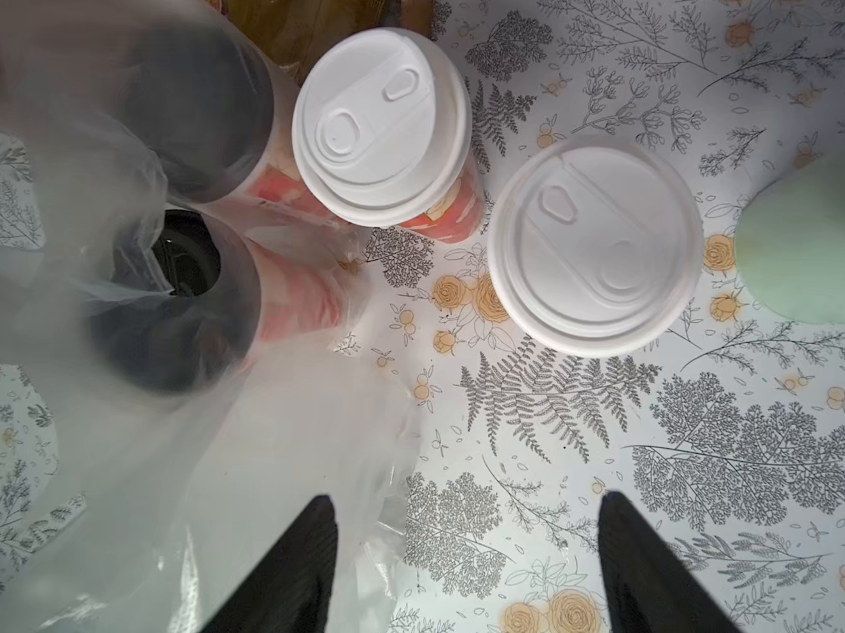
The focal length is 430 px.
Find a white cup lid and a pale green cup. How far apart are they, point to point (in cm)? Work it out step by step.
White cup lid: pixel (593, 259), depth ~ 17.3 cm
Pale green cup: pixel (831, 262), depth ~ 22.5 cm
Gap across the image ~ 14.2 cm
Depth gap = 22.5 - 17.3 = 5.2 cm
Distance = sqrt(gap across the image**2 + depth gap**2) = sqrt(14.2**2 + 5.2**2) = 15.1 cm
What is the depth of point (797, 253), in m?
0.25
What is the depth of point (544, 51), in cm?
36.9
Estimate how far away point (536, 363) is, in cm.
35.0
